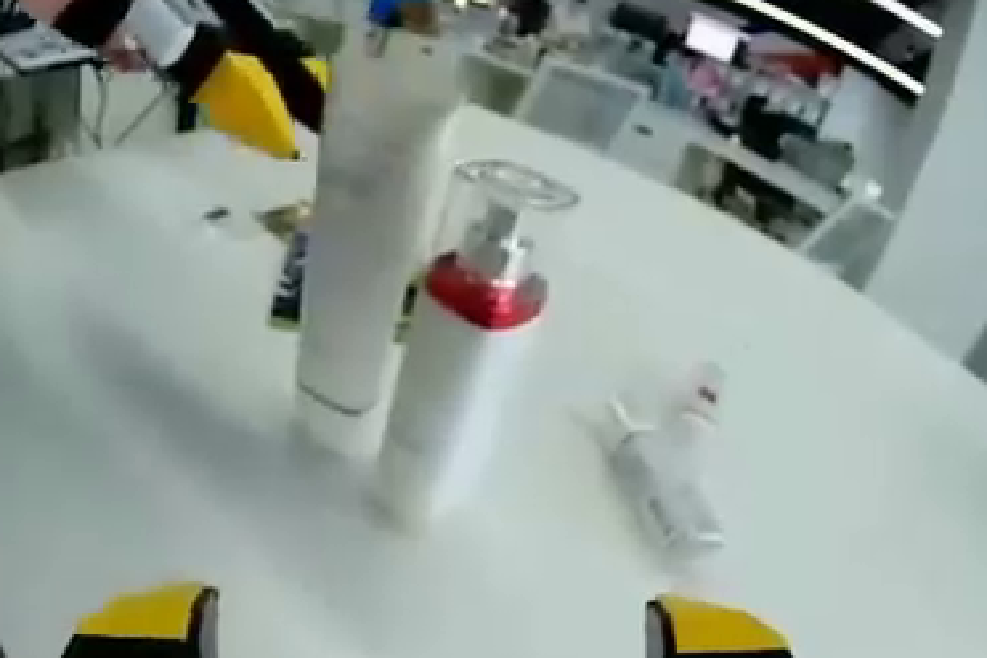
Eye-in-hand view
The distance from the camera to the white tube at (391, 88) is 19.2 cm.
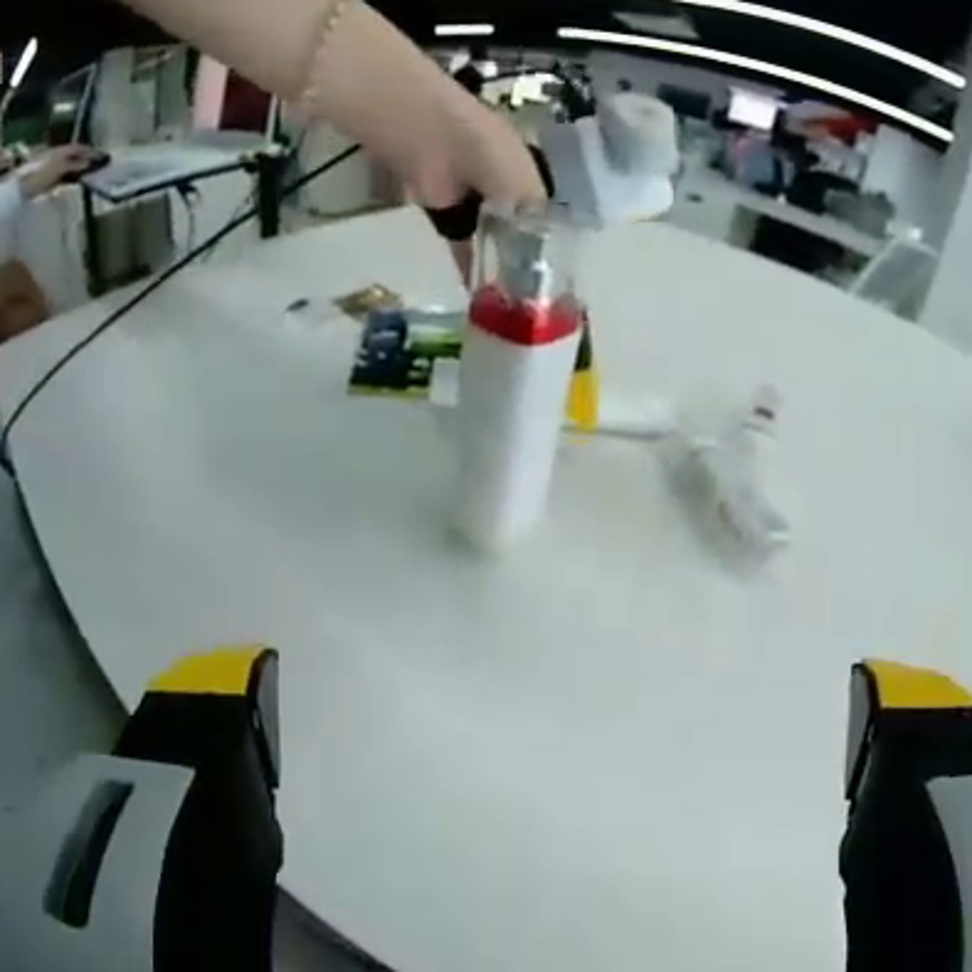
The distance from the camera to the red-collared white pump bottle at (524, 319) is 19.1 cm.
